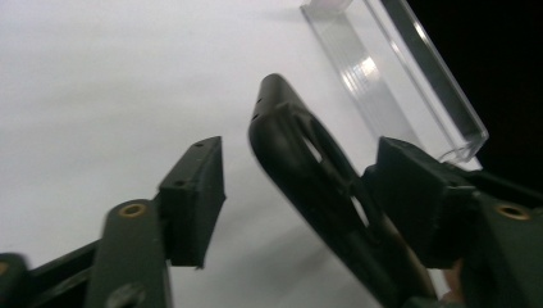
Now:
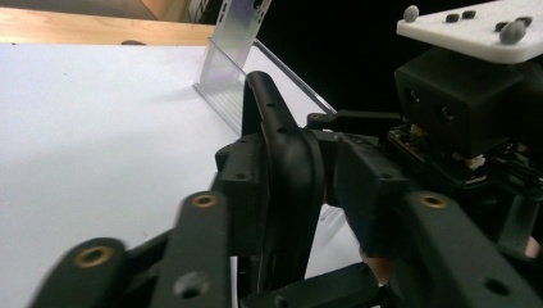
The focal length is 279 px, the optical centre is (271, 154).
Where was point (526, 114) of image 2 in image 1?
out of view
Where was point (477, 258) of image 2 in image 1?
on the gripper
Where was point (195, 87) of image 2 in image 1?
[303, 10]
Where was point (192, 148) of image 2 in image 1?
[296, 77]
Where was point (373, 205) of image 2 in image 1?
on the gripper
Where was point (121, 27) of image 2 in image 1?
out of view
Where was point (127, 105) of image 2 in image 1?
[240, 16]
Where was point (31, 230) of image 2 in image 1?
[163, 125]
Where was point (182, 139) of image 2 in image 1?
[287, 65]
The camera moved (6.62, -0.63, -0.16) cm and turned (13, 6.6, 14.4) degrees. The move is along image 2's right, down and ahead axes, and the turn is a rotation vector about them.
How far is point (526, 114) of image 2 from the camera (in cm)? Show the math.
Same point in image 1: out of view, so can't triangulate
Depth by eye ≈ 9.4 cm
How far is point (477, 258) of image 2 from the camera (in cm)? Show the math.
Same point in image 1: it moves with the camera, so can't triangulate
Depth by eye ≈ 5.4 cm
